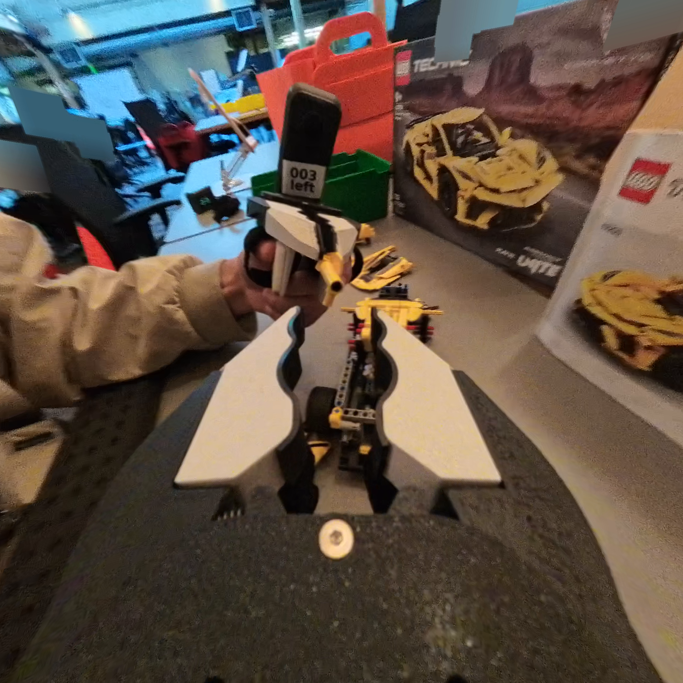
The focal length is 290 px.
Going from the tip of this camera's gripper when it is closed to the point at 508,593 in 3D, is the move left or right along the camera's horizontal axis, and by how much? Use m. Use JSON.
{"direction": "right", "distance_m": 0.026}

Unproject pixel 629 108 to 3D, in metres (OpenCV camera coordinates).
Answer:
(0.251, -0.203, 0.250)

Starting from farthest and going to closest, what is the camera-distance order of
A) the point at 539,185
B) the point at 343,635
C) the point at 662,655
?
the point at 539,185 → the point at 662,655 → the point at 343,635

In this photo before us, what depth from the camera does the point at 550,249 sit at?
35.5 cm

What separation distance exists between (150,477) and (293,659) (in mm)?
45

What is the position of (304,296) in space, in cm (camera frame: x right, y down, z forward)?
(-3.3, -4.1, 26.0)

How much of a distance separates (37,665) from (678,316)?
33.0 centimetres

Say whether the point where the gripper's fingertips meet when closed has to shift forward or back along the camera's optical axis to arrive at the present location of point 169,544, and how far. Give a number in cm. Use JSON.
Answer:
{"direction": "back", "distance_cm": 10.0}

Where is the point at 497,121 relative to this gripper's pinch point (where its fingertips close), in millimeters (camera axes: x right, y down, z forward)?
(194, -258, 203)

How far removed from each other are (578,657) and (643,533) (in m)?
0.243

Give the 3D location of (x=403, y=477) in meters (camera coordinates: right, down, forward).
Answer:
(0.015, 0.033, 0.069)

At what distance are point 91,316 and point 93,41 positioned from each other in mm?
7078

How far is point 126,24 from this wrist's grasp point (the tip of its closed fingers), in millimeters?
7266

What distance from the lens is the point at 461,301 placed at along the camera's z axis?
392 millimetres

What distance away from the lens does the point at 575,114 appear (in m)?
0.285

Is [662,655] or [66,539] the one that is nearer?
[662,655]

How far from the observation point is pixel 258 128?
289.2 cm

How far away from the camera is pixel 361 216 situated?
2.030 feet

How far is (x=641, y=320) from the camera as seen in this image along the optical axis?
22.3 centimetres

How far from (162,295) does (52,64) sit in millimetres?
7199

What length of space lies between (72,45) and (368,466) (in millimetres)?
7414

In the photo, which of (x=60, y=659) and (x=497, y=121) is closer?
(x=60, y=659)

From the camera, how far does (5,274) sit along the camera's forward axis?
0.294 m

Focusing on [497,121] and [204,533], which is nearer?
[204,533]

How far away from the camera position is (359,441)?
0.257 meters

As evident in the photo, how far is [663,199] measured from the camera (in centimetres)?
19.1

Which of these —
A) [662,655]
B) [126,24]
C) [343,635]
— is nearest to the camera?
[343,635]
